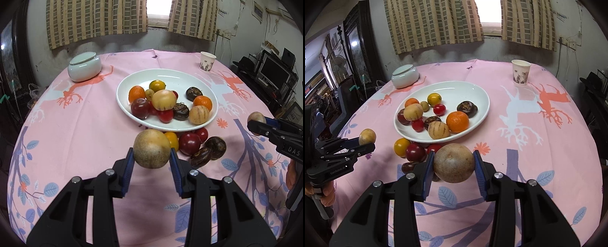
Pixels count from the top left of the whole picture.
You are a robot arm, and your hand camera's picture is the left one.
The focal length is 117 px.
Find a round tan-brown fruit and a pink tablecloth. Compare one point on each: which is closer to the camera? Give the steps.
Round tan-brown fruit: at (151, 149), depth ≈ 10.2 cm
Pink tablecloth: at (79, 133), depth ≈ 21.2 cm
Comparison: 10.2 < 21.2
Closer to the camera: round tan-brown fruit
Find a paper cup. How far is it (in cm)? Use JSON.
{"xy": [206, 61], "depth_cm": 40.5}
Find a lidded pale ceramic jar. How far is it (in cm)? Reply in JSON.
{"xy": [84, 66], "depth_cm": 31.9}
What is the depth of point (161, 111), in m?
0.22
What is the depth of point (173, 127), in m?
0.23
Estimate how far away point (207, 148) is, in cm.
17.0
